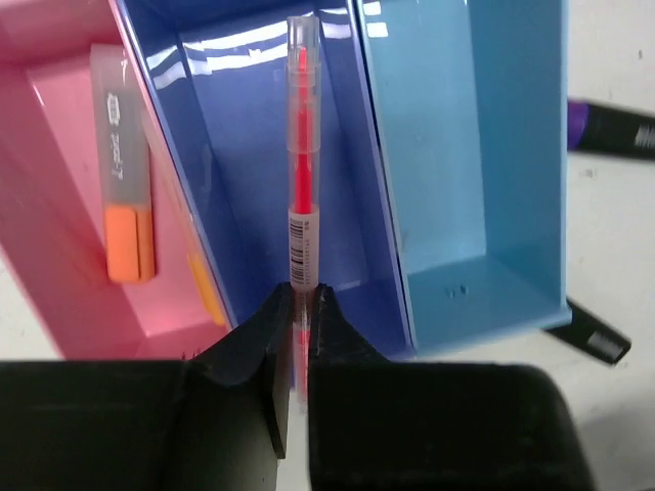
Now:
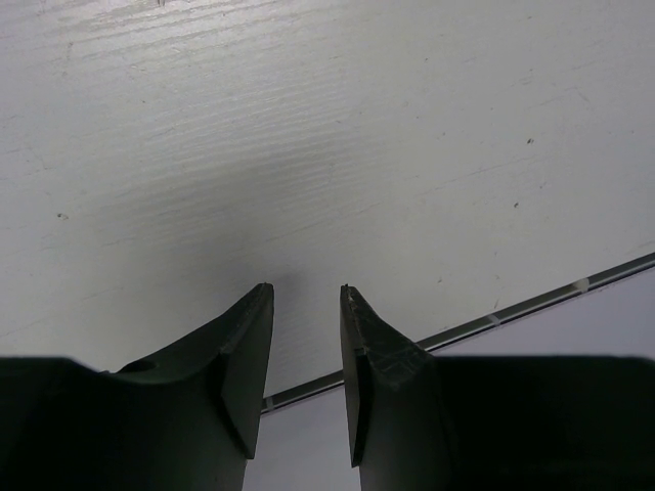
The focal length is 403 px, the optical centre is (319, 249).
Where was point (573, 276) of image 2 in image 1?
out of view
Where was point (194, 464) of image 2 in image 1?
on the gripper
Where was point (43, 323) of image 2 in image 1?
out of view
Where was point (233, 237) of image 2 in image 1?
out of view
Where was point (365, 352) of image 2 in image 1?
on the gripper
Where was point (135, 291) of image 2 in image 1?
out of view
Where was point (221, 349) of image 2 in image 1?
on the gripper
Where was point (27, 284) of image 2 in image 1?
out of view
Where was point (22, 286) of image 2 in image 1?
out of view
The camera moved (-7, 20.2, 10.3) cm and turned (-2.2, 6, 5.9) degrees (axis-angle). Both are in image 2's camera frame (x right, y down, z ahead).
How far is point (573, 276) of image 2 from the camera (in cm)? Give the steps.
In image 1: out of view, so can't triangulate
Estimated depth ~ 25.7 cm
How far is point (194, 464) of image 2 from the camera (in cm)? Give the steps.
In image 1: it moves with the camera, so can't triangulate
Estimated depth ~ 6.5 cm
